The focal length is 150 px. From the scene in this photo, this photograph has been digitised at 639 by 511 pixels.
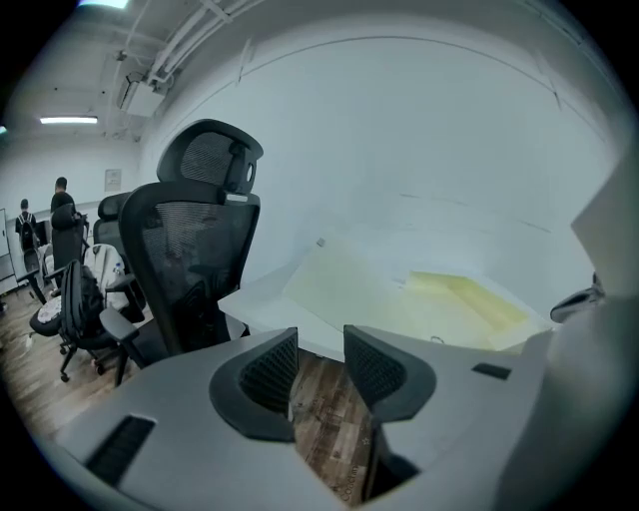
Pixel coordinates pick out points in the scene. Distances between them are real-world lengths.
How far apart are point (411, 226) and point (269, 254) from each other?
83.6cm

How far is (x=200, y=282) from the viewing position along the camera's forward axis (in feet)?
1.27

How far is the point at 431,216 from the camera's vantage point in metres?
0.60

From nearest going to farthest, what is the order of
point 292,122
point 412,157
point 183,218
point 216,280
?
1. point 183,218
2. point 216,280
3. point 412,157
4. point 292,122

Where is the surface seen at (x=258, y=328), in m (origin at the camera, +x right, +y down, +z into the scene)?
(-0.120, 0.144, 0.259)

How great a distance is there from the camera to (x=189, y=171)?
9.73 inches

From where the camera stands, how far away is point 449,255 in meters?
0.60

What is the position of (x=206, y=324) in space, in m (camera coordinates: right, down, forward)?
(-0.396, 0.246, 0.418)

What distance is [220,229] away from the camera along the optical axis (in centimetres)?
40.2

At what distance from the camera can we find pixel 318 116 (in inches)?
26.41

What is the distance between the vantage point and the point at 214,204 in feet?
1.04

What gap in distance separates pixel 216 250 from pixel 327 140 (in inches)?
29.33

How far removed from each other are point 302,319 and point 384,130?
2.842 feet

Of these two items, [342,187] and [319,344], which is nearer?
[319,344]

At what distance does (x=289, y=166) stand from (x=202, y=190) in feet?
2.08

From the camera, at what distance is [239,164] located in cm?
33.1

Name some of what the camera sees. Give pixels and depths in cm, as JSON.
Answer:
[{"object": "office chair", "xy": [195, 231], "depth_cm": 30.2}]

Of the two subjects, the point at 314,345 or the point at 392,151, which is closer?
the point at 314,345
